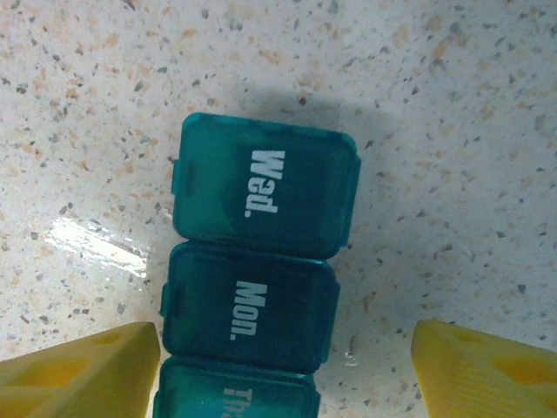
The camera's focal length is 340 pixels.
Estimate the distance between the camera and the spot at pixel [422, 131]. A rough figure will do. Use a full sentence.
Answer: In this image, the depth of the spot at pixel [422, 131] is roughly 94mm.
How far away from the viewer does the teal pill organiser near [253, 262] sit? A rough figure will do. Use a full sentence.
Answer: The teal pill organiser near [253, 262] sits 81mm from the camera.
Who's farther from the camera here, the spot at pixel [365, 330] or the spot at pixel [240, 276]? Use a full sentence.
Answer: Of the spot at pixel [365, 330] and the spot at pixel [240, 276], the camera is farther from the spot at pixel [365, 330].
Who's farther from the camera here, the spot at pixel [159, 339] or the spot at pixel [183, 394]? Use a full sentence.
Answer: Looking at the spot at pixel [159, 339] and the spot at pixel [183, 394], the one further back is the spot at pixel [159, 339].
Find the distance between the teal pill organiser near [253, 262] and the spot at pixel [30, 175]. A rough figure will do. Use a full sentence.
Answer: As the crow flies, the teal pill organiser near [253, 262] to the spot at pixel [30, 175] is 73mm.
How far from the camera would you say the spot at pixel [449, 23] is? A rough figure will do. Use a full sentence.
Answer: From where the picture was taken, the spot at pixel [449, 23] is about 90mm away.
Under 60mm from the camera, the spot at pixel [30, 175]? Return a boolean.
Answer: false
